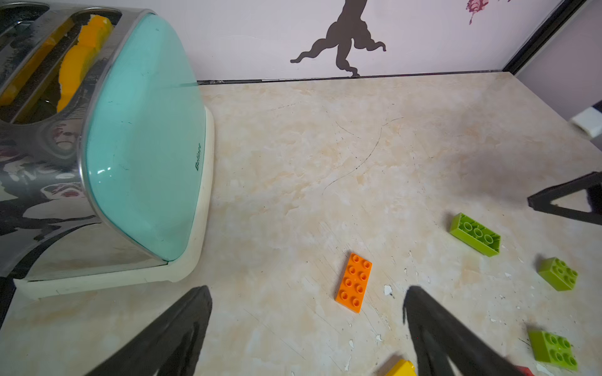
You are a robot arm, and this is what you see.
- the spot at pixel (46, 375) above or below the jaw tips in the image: below
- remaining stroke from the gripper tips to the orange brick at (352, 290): 12.0 cm
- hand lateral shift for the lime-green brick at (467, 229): right: 25.5 cm
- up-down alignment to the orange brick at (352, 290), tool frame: down: 15.6 cm
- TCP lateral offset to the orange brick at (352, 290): right: 6.3 cm
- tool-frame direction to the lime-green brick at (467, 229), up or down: down
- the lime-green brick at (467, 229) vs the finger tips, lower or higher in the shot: higher
